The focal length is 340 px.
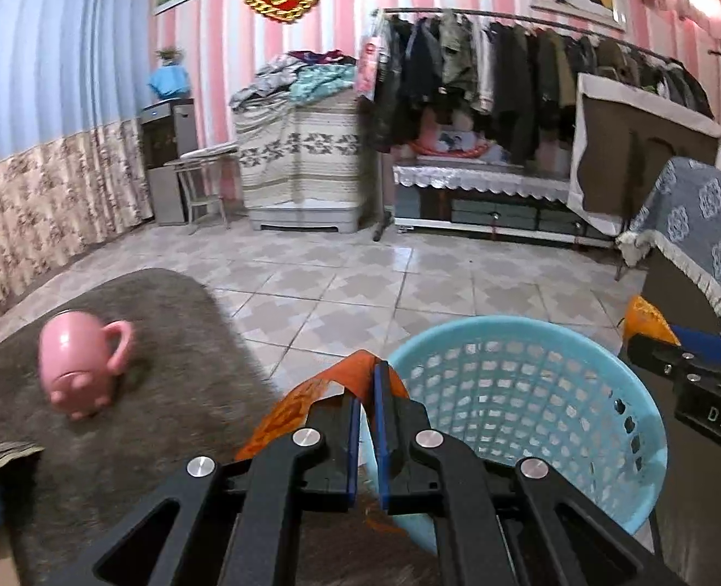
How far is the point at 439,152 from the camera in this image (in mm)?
1997

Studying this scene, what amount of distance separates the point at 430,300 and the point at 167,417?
3.877 ft

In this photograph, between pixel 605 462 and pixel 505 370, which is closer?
pixel 605 462

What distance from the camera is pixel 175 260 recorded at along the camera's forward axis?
1.77 metres

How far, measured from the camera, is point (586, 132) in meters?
1.18

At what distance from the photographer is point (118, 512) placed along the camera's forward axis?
0.14 meters

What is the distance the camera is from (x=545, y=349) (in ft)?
1.02

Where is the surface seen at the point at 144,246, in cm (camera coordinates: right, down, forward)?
(-153.4, -32.6, 203.7)

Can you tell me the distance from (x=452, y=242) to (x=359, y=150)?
73.8 cm

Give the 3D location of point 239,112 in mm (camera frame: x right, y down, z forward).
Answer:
(-736, -1083, 1744)

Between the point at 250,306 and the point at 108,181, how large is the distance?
1.94 meters

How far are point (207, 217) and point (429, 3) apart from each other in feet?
7.38

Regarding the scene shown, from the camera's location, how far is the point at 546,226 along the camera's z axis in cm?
173.2

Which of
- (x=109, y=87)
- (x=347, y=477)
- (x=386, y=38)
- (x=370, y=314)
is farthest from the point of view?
(x=109, y=87)

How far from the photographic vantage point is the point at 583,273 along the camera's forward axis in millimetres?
1468

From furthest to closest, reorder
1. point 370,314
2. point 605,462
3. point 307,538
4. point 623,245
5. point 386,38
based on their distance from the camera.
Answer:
1. point 386,38
2. point 370,314
3. point 623,245
4. point 605,462
5. point 307,538

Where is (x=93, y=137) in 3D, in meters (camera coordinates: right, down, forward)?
(-2.038, -1.175, 1.762)

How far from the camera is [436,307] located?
1268mm

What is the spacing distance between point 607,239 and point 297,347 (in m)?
1.85

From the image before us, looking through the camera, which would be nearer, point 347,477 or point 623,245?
point 347,477

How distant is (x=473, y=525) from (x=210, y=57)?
117.04 inches

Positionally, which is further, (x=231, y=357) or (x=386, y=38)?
(x=386, y=38)

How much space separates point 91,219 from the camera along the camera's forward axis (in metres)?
1.96
